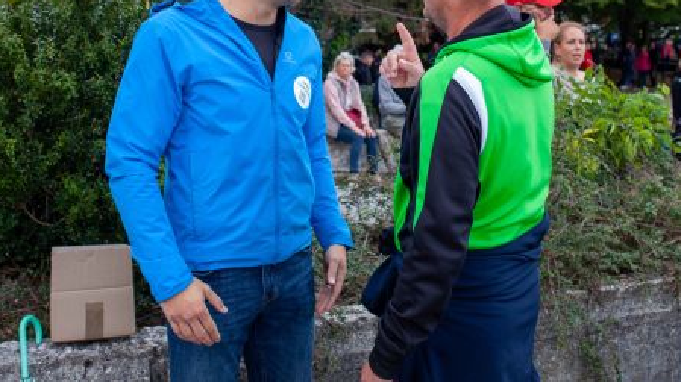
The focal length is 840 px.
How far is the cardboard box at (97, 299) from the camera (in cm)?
296.3
